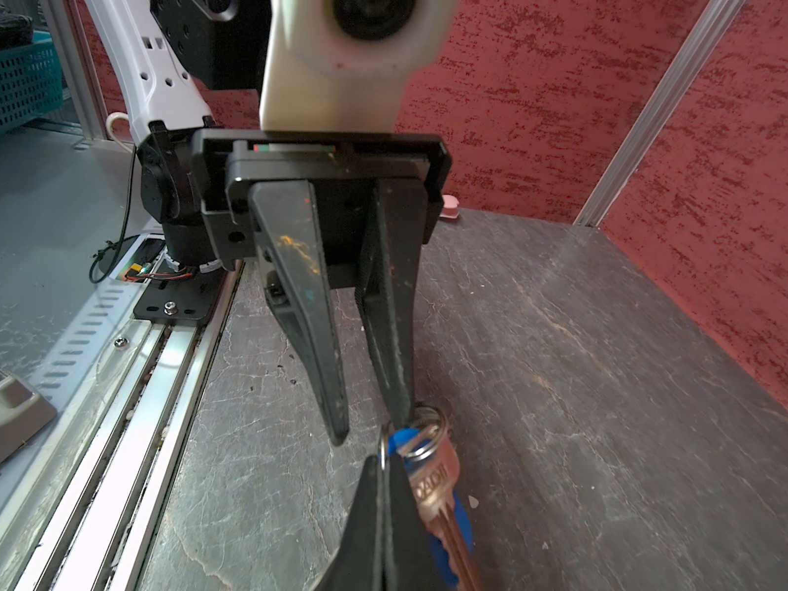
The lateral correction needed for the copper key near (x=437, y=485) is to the right.
